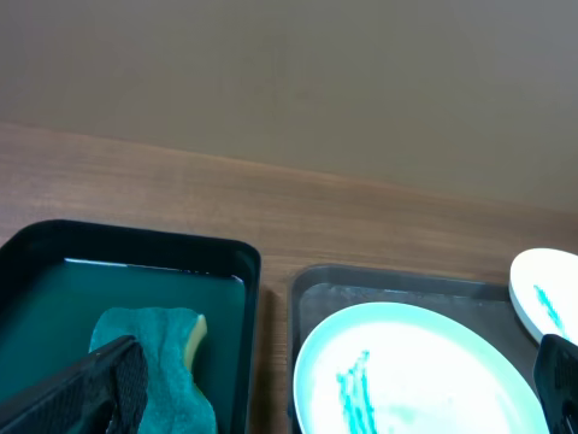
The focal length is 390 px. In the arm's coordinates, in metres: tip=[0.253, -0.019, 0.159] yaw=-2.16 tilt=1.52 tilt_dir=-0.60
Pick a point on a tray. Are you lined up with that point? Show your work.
Tray: pixel (331, 287)
Going straight down, the gripper lands: below the image
Gap right in the image ≈ 0.031 m
Gap up in the image ≈ 0.237 m
Image right, in the arm's axes = (cos(yaw), sin(yaw)) = (cos(-2.16), sin(-2.16)) = (-0.556, -0.831)
Image up, in the arm's axes = (-sin(yaw), cos(yaw)) = (0.831, -0.556)
Move = gap right × image right + gap up × image up = 0.031 × (-0.556, -0.831) + 0.237 × (0.831, -0.556) = (0.180, -0.158) m
New position = tip + move = (0.253, -0.019) + (0.180, -0.158) = (0.433, -0.177) m
Length of the move = √(0.180² + (-0.158)²) = 0.240 m
Lined up (within 0.02 m)? 0.240 ≥ 0.02, so no
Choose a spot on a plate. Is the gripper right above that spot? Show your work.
Plate: pixel (401, 373)
Going straight down, the gripper lands: below the image
Gap right in the image ≈ 0.089 m
Gap up in the image ≈ 0.142 m
Image right, in the arm's axes = (cos(yaw), sin(yaw)) = (cos(-2.16), sin(-2.16)) = (-0.556, -0.831)
Image up, in the arm's axes = (-sin(yaw), cos(yaw)) = (0.831, -0.556)
Move = gap right × image right + gap up × image up = 0.089 × (-0.556, -0.831) + 0.142 × (0.831, -0.556) = (0.069, -0.153) m
New position = tip + move = (0.253, -0.019) + (0.069, -0.153) = (0.322, -0.172) m
Length of the move = √(0.069² + (-0.153)²) = 0.168 m
Lined up (within 0.02 m)? 0.168 ≥ 0.02, so no
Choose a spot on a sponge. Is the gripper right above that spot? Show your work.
Sponge: pixel (167, 330)
Going straight down, the gripper lands: below the image
Gap right in the image ≈ -0.085 m
Gap up in the image ≈ 0.121 m
Image right, in the arm's axes = (cos(yaw), sin(yaw)) = (cos(-2.16), sin(-2.16)) = (-0.556, -0.831)
Image up, in the arm's axes = (-sin(yaw), cos(yaw)) = (0.831, -0.556)
Move = gap right × image right + gap up × image up = -0.085 × (-0.556, -0.831) + 0.121 × (0.831, -0.556) = (0.148, 0.003) m
New position = tip + move = (0.253, -0.019) + (0.148, 0.003) = (0.401, -0.016) m
Length of the move = √(0.148² + 0.003²) = 0.148 m
Lined up (within 0.02 m)? 0.148 ≥ 0.02, so no
